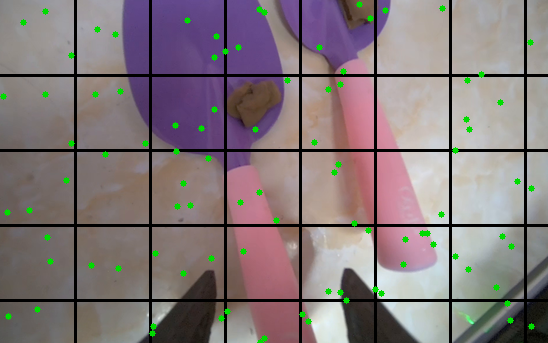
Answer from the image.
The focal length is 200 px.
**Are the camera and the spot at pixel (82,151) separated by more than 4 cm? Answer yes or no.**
Yes

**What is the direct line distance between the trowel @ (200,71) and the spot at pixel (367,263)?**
Approximately 14.2 cm

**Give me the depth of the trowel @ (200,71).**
Approximately 9.9 cm

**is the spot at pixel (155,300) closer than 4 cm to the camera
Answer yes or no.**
No

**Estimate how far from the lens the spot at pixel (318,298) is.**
Approximately 11.8 cm

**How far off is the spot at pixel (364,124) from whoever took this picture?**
Approximately 10.1 cm

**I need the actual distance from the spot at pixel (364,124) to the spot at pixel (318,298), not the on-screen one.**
Approximately 9.7 cm

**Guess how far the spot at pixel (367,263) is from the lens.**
Approximately 12.4 cm

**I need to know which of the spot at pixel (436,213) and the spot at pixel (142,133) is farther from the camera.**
The spot at pixel (436,213)

